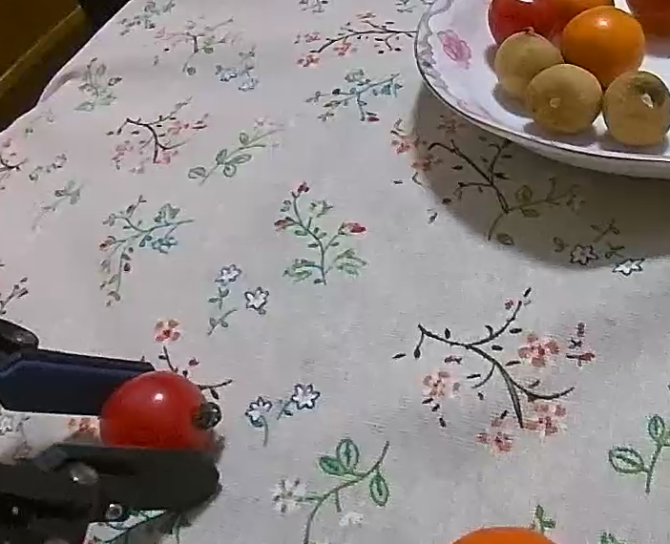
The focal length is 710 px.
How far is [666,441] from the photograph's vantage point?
0.544 ft

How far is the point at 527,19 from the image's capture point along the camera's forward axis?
263 millimetres

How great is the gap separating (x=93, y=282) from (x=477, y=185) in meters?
0.154

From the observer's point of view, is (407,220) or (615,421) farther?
(407,220)

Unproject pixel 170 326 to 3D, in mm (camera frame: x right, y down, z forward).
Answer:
(-59, 18, 248)

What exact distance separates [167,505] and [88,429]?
6.1cm

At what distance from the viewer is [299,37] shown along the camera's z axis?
354 mm

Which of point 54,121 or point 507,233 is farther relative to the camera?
point 54,121

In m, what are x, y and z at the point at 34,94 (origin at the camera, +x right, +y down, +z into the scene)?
(-0.412, -0.251, 0.887)

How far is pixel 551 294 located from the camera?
0.682ft

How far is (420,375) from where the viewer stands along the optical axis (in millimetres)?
203

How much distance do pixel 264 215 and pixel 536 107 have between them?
0.352ft

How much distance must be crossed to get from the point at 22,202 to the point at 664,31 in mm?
309

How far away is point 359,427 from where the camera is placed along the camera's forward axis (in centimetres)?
19.8

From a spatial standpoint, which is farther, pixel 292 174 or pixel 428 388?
pixel 292 174

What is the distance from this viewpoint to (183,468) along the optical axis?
0.609 ft

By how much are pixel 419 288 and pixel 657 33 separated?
160 mm

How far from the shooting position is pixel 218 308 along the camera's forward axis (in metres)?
0.247

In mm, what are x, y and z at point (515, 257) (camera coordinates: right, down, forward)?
(57, -5, 223)

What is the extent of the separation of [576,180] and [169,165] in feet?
0.580

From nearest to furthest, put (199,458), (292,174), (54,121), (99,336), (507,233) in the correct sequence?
(199,458), (507,233), (99,336), (292,174), (54,121)

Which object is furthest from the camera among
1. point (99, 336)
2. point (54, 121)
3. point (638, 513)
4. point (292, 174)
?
point (54, 121)

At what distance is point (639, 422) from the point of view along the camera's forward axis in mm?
172
